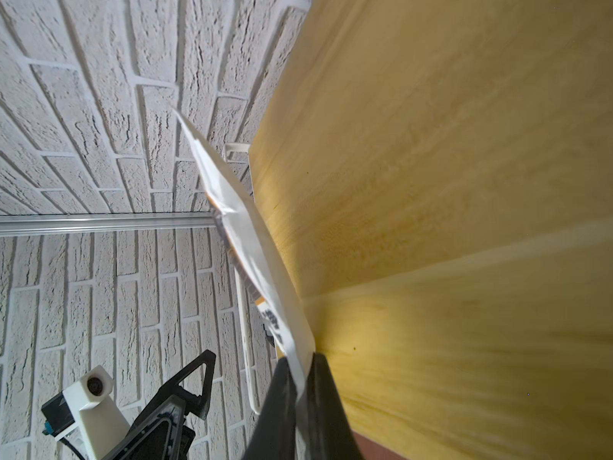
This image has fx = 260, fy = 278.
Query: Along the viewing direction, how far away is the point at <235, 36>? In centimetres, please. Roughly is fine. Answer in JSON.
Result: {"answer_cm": 27}
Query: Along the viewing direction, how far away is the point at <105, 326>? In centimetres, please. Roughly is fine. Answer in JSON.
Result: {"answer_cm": 61}
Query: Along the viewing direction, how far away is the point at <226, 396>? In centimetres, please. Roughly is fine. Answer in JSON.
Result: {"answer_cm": 69}
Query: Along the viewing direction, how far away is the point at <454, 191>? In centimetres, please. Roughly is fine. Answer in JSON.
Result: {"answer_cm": 7}
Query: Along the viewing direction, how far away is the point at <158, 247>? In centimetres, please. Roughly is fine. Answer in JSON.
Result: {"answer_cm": 71}
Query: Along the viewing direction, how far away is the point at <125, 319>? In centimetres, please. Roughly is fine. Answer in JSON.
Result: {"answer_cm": 64}
